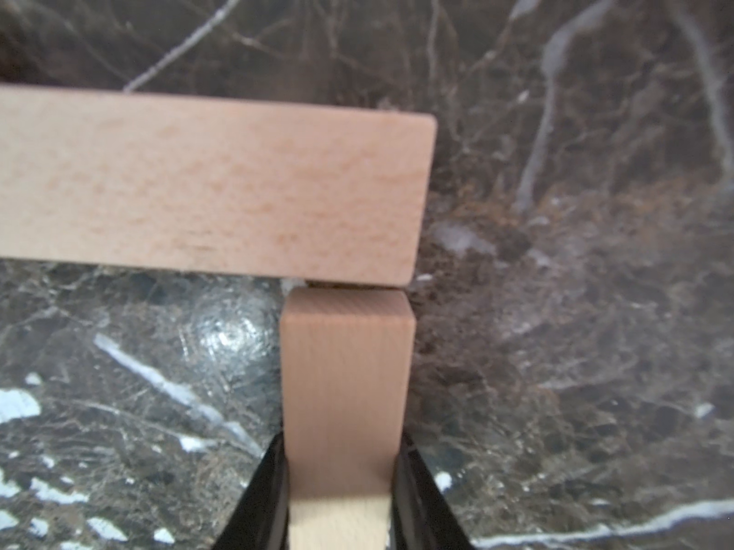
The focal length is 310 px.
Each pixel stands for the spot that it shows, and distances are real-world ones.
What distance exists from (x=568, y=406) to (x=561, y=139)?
0.071 meters

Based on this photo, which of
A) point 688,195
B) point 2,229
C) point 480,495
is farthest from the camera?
point 480,495

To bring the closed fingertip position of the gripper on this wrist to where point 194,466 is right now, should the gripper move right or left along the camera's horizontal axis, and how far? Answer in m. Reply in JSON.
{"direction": "left", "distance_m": 0.049}

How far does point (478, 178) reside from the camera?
2.79 inches

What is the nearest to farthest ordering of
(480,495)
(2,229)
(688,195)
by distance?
(2,229)
(688,195)
(480,495)

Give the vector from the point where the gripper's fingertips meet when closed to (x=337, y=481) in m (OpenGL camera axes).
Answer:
(0.000, 0.002, 0.016)

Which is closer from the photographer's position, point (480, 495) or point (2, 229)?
point (2, 229)

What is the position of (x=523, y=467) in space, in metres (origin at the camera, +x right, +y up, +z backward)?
(0.050, -0.058, -0.105)

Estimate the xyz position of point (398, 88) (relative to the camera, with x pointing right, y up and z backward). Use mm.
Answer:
(6, 35, -63)

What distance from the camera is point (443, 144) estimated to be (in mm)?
68

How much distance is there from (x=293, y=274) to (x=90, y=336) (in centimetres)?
6.5

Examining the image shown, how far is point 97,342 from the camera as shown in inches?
3.11

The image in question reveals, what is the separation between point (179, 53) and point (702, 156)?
111 mm

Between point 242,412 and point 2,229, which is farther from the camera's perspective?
point 242,412

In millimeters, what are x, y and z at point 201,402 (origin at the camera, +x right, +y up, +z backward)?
(-50, -36, -88)

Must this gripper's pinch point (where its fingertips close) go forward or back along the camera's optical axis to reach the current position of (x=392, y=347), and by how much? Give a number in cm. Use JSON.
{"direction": "back", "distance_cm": 2.8}

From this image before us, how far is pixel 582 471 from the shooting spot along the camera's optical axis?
10.7 cm

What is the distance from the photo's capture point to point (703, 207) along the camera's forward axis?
0.077 meters

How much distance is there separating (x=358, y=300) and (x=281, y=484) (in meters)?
0.047

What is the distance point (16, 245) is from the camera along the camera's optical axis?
0.056 m

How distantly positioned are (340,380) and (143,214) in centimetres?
5.1

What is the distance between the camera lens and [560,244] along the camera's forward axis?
78 mm

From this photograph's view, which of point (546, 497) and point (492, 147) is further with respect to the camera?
point (546, 497)

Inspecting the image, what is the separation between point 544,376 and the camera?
9.2 centimetres

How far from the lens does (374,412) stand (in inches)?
2.84

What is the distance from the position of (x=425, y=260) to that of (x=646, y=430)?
8.8 centimetres

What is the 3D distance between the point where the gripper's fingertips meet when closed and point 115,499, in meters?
0.085
